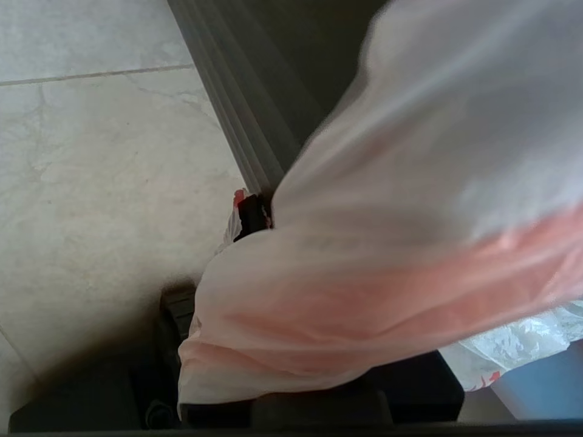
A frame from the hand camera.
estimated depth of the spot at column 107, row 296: 44.9 centimetres
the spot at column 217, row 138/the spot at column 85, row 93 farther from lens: the spot at column 217, row 138
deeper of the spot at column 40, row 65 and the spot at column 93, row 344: the spot at column 93, row 344
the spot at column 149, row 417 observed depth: 36.7 centimetres
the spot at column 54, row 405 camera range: 44.4 centimetres
